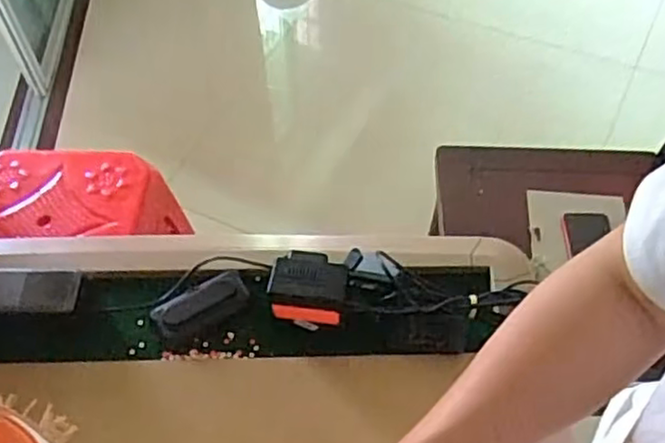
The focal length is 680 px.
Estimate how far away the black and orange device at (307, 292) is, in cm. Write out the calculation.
Edge pixels: (266, 288), (346, 288)
Physical size ≈ 8.0 cm
Size in the image = 346 − 266 = 80 px
Distance = focal length × physical size ÷ size in the image = 680 × 8.0 ÷ 80 = 68.0 cm
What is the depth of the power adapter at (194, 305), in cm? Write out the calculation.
Edge pixels: (157, 330), (246, 285)
Physical size ≈ 10.4 cm
Size in the image = √((246 − 157)² + (330 − 285)²) = 100 px
Distance = focal length × physical size ÷ size in the image = 680 × 10.4 ÷ 100 = 70.7 cm
